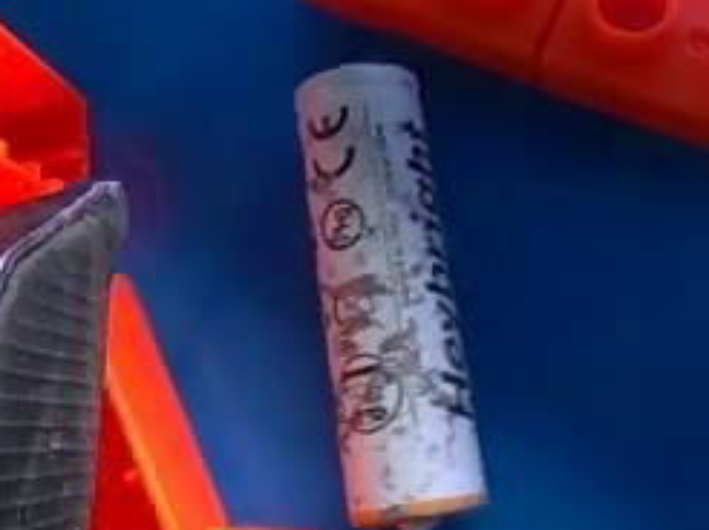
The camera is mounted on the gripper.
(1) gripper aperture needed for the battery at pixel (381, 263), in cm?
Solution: The battery at pixel (381, 263): about 1.4 centimetres.
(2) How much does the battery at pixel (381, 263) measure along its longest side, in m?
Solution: Maybe 0.051 metres.
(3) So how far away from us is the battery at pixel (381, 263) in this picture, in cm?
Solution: The camera is 12.4 centimetres from the battery at pixel (381, 263).
